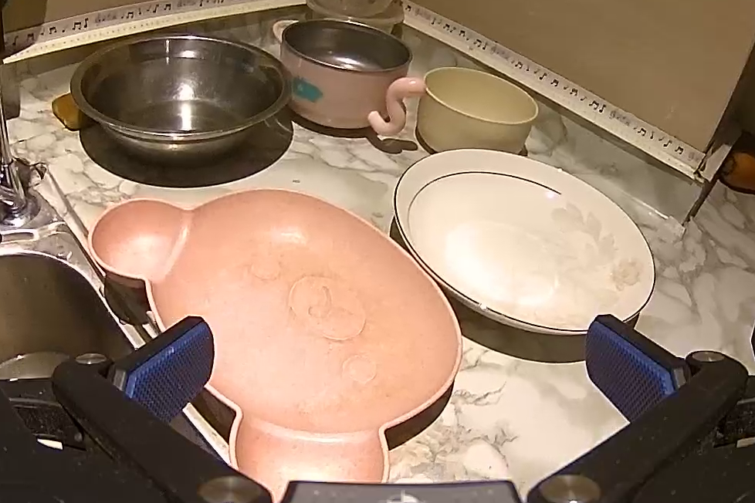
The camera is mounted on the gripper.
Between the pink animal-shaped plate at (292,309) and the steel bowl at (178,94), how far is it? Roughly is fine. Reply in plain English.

It's about 11 in.

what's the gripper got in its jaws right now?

nothing, the jaws are open

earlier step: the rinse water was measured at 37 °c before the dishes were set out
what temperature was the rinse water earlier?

it was 37 °c.

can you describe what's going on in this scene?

a few dishes are laid out on a marble-patterned counter next to a sink, including plates and bowls in pink, white, cream and metal. a strip with music notes on it runs along the back edge. an open gripper with blue pads reaches in from the bottom.

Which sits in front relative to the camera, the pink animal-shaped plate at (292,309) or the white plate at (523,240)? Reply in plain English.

I'd say the pink animal-shaped plate.

